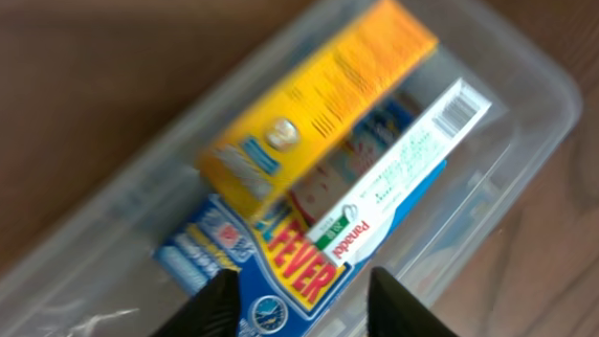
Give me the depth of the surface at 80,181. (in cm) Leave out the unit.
24.3

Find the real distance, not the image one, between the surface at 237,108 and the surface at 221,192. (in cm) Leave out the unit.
11.7

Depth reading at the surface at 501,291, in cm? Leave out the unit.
24.7

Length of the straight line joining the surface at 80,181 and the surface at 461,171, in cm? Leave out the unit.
28.6

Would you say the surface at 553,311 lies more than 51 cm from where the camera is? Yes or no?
no

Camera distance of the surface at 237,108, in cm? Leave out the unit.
26.4

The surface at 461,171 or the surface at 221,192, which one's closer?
surface at 221,192

